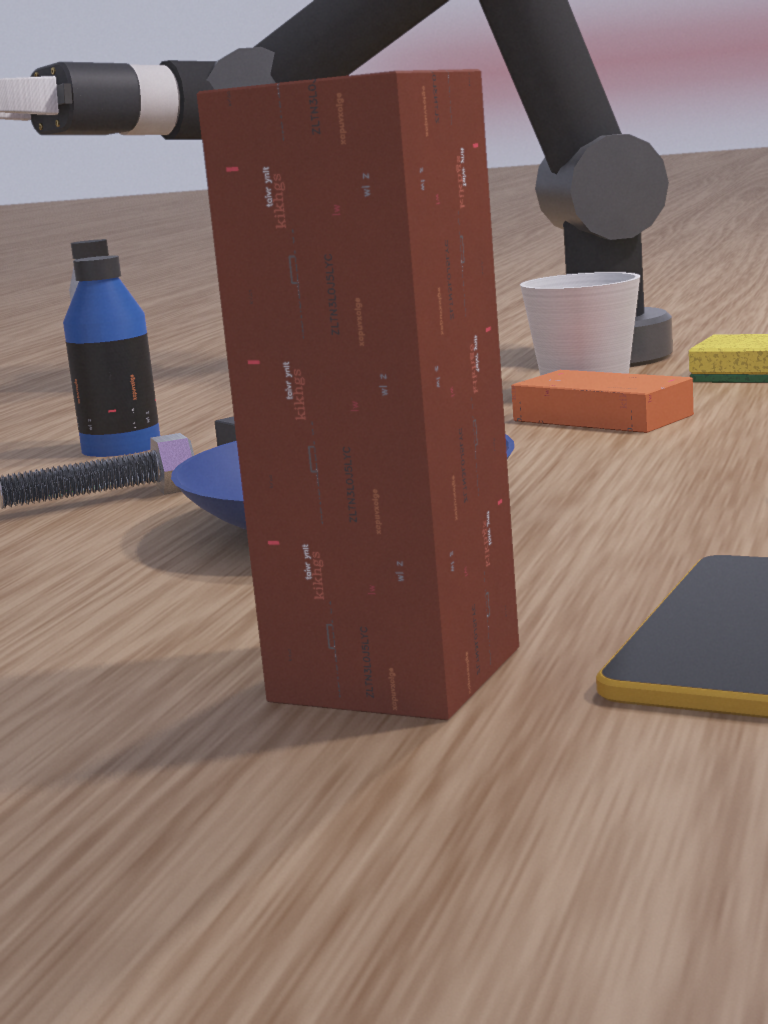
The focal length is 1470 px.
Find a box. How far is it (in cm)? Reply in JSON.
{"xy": [366, 384], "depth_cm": 47.8}
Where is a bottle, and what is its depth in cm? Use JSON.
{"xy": [109, 362], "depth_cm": 95.8}
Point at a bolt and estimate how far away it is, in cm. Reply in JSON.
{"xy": [100, 474], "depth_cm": 84.2}
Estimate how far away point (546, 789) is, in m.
0.444
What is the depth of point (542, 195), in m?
1.159
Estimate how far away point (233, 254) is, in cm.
48.6
